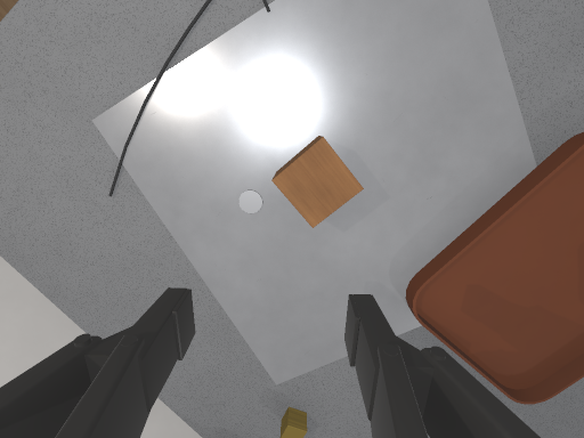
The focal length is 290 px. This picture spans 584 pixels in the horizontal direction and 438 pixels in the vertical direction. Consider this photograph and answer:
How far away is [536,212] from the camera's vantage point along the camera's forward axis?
30.3cm

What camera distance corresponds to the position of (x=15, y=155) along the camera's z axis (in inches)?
11.92

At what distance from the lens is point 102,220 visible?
32.2 centimetres

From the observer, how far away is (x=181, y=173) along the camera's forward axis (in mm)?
302

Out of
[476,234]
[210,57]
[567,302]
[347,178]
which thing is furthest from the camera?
[567,302]

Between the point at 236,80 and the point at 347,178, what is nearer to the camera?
the point at 347,178

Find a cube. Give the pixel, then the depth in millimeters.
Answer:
(316, 181), 245 millimeters

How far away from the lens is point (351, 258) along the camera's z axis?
1.070ft

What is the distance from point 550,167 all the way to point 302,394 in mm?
388

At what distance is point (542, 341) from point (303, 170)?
36.7 centimetres

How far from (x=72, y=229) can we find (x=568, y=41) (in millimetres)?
534

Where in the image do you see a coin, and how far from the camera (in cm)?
(250, 201), 30.7 cm

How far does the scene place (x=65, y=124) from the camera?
0.292 meters

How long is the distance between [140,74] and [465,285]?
1.348 ft

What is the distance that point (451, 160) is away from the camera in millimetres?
292

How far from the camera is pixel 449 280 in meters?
0.328

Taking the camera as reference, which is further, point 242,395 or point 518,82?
point 242,395

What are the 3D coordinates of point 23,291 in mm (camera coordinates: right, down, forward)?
(-512, 138, 547)

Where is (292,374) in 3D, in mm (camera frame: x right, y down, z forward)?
(1, 205, 377)

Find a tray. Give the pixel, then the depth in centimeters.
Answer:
(516, 284), 32.8 centimeters
